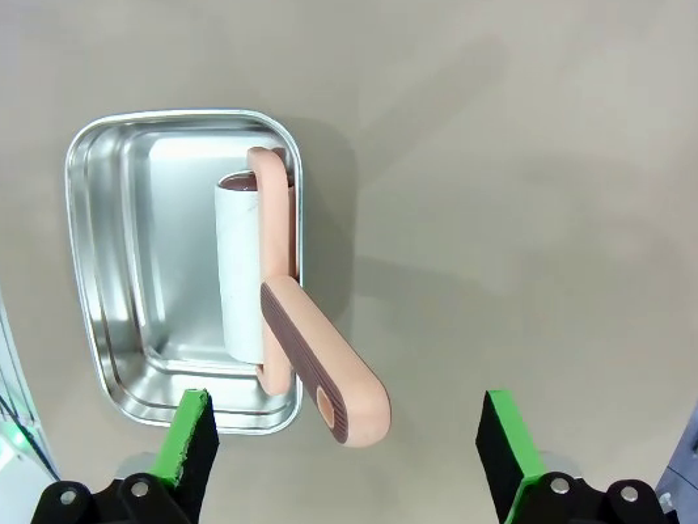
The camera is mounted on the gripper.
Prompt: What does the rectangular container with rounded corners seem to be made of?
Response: It seems to be made of shiny metal, perhaps stainless steel.

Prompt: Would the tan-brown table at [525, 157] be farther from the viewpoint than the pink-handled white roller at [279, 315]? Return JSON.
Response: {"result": true}

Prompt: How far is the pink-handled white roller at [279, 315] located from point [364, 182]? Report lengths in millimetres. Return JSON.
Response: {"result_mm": 106}

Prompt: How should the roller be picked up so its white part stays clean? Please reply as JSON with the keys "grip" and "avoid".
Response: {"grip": "the pink handle", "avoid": "touching the white roll"}

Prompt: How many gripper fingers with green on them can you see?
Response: Two

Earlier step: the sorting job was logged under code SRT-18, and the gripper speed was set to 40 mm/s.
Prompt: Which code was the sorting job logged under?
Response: SRT-18

